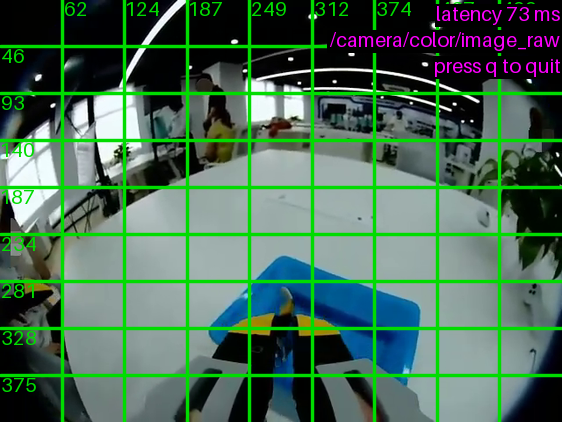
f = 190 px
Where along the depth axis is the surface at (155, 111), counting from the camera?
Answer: 4 feet
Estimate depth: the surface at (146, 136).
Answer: 10 feet
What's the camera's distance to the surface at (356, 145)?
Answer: 7 feet
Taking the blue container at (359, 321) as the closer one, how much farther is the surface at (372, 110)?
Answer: 13 feet
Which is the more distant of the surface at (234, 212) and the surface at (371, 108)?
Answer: the surface at (371, 108)
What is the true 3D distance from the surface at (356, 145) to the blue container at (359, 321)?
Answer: 8 feet
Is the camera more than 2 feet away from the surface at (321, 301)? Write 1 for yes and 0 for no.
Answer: 0
